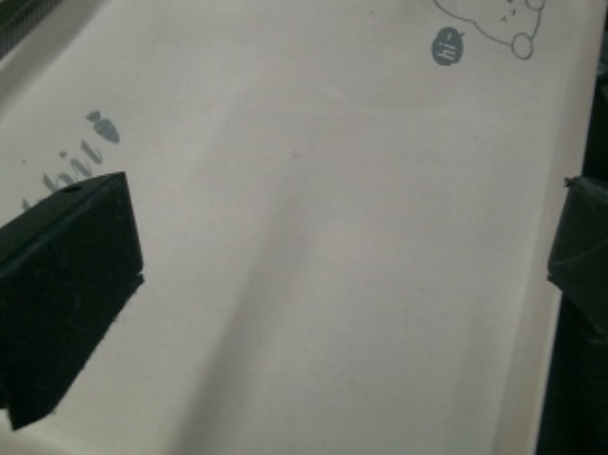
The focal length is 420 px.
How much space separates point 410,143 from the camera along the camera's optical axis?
8.42 inches

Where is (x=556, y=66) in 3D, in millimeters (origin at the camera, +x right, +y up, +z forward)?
(155, 99, 250)

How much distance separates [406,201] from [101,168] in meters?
0.140

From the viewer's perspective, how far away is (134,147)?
0.192 m

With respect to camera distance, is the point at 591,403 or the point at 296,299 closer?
the point at 296,299

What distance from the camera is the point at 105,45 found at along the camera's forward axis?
210mm

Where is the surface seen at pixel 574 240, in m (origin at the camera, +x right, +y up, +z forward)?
(0.052, -0.002, 0.078)

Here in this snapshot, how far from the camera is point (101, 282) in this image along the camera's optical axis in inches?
3.05

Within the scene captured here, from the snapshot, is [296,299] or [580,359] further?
[580,359]

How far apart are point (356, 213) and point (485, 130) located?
0.092 m

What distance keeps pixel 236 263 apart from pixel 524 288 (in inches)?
5.23

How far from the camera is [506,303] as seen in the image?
18.8 cm

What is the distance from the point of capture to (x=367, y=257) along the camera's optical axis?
187 mm

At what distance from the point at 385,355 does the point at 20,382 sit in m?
0.137

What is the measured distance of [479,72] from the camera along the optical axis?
9.43 inches

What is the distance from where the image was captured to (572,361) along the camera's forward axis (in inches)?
8.25

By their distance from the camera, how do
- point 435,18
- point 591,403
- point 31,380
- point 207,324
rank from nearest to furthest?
point 31,380 → point 207,324 → point 591,403 → point 435,18

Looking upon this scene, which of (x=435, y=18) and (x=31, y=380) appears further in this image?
(x=435, y=18)

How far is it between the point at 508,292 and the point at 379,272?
62mm

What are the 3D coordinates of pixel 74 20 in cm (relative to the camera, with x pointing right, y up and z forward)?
(-11.3, 10.3, 20.9)

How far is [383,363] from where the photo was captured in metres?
0.171

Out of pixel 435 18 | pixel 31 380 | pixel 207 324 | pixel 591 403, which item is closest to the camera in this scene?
pixel 31 380
